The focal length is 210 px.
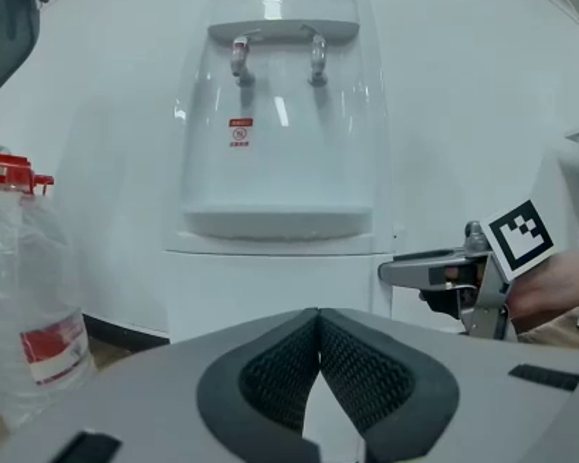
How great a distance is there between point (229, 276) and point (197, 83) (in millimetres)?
273

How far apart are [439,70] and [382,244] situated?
2.290 feet

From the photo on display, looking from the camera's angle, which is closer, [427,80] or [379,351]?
[379,351]

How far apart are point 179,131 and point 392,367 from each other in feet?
1.064

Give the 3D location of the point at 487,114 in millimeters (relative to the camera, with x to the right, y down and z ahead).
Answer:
(659, -380, 474)

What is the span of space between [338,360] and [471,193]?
2.218 ft

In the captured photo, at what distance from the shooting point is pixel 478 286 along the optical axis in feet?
0.621

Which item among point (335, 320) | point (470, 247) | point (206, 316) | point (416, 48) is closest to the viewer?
point (335, 320)

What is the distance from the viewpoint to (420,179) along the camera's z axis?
50.9 cm

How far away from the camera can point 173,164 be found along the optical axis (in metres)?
0.261

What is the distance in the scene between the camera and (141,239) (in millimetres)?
589

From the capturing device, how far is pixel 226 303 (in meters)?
0.263

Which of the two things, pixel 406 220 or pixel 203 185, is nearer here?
pixel 203 185

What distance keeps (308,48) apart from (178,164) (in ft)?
0.871

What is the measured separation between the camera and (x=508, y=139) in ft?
1.543

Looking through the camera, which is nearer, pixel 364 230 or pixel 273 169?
pixel 364 230

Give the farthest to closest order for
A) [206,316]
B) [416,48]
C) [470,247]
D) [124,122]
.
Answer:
[124,122]
[416,48]
[206,316]
[470,247]

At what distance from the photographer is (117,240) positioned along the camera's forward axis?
1.965ft

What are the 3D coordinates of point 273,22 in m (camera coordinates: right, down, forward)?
(-0.034, -0.314, 0.237)

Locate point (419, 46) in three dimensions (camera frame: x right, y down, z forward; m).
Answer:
(0.428, -0.621, 0.483)

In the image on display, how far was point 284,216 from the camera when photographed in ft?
0.742

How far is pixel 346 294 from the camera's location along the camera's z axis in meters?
0.253

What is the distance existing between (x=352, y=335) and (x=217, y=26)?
0.420 metres
